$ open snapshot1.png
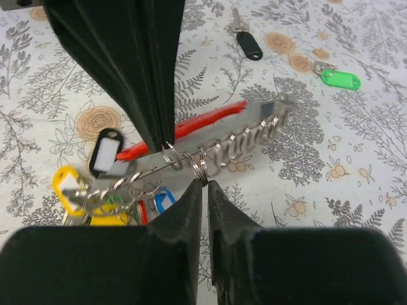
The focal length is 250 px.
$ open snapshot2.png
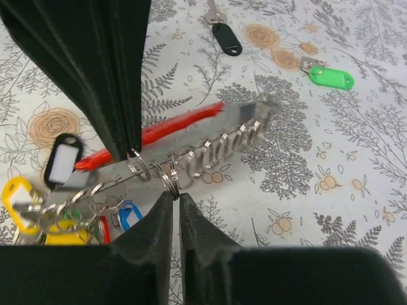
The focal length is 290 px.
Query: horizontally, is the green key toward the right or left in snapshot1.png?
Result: Right.
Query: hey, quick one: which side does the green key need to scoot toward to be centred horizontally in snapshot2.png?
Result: Left.
